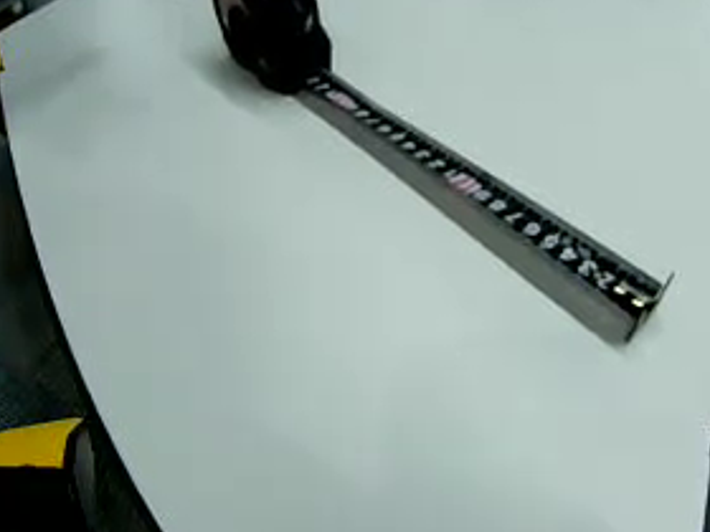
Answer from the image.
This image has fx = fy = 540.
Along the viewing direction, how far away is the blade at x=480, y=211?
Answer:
0.231 m
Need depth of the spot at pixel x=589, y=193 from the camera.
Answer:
0.228 m
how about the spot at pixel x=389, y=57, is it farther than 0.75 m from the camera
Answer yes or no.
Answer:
no
